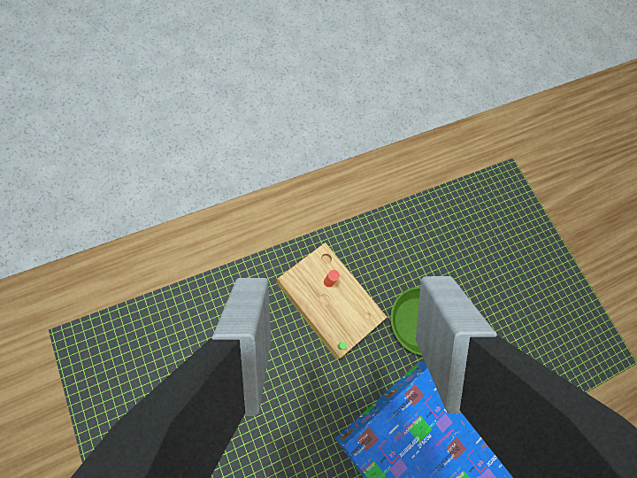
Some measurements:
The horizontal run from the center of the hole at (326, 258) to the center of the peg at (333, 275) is 0.029 metres.
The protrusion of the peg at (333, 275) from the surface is 0.036 metres.
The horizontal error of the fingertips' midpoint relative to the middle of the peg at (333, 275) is 0.096 metres.
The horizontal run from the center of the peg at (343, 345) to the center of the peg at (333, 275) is 0.075 metres.
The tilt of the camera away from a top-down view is 20 degrees.
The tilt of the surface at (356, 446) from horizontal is 0 degrees.
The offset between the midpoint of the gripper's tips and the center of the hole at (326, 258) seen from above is 0.120 metres.
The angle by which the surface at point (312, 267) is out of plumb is 90 degrees.
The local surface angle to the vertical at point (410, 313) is 90 degrees.
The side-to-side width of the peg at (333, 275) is 0.013 metres.
